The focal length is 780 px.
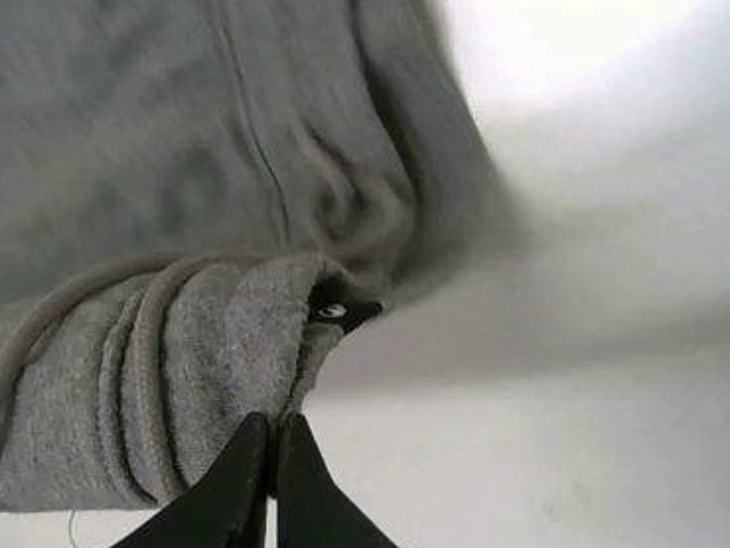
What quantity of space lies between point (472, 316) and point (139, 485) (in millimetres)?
134

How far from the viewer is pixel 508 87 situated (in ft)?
0.79

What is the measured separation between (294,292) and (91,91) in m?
0.18

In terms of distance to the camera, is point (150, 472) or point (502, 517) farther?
point (502, 517)

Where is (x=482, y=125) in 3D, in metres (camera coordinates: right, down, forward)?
(0.036, -0.046, 0.249)

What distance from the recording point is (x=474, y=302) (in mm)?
271

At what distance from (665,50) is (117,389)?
0.17 meters

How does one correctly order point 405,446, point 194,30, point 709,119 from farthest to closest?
point 405,446, point 194,30, point 709,119

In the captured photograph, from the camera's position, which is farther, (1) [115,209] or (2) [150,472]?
(1) [115,209]

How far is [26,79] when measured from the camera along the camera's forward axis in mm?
326

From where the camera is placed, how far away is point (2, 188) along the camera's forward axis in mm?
357

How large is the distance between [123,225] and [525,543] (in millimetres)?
212

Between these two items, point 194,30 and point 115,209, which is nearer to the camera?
point 194,30

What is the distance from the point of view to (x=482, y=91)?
0.805 ft

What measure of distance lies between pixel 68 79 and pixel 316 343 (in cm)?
19.8

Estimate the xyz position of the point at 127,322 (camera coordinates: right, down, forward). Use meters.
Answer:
(-0.062, 0.013, 0.196)

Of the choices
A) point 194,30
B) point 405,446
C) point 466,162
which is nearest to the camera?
point 466,162

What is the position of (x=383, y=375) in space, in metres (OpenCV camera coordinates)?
(0.007, 0.040, 0.299)

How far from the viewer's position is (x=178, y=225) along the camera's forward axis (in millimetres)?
316

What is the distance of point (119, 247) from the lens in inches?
13.25

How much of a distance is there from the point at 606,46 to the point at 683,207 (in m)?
0.05

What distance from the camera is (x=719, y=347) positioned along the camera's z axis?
0.785 feet

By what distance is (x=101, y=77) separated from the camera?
1.007ft
